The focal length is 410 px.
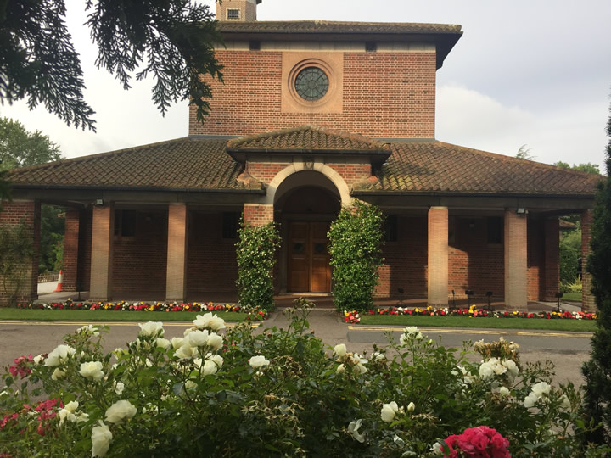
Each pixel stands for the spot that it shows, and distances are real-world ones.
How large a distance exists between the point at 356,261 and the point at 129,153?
379 inches

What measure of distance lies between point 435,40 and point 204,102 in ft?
52.3

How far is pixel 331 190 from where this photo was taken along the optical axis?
15.0 metres

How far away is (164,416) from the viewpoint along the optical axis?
1835mm

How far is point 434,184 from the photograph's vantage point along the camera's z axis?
13.0m

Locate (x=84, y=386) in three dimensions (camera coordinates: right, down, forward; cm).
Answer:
(-112, 80, 206)

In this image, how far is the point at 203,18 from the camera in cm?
424

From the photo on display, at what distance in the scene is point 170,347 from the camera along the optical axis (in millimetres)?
2607

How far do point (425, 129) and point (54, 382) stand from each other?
17.2 meters

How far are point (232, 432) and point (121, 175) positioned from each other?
13.2m

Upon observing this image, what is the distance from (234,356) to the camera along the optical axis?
2.73m

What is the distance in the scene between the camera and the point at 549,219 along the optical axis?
16297 mm

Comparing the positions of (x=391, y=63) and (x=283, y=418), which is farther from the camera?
(x=391, y=63)

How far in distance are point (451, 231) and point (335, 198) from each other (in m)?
4.93

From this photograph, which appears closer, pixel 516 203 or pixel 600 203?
pixel 600 203

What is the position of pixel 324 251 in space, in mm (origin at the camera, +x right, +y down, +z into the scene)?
(792, 933, 16844)

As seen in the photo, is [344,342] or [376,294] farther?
[376,294]

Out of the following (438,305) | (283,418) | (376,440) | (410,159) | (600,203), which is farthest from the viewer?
(410,159)

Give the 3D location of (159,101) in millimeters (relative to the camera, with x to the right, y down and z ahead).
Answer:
(-1606, -1401, 4453)

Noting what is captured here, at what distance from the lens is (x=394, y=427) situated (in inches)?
90.7

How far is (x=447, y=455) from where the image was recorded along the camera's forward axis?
5.65ft

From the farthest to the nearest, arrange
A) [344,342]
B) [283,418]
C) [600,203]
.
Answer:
[344,342] → [600,203] → [283,418]

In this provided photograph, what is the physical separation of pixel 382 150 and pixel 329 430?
447 inches
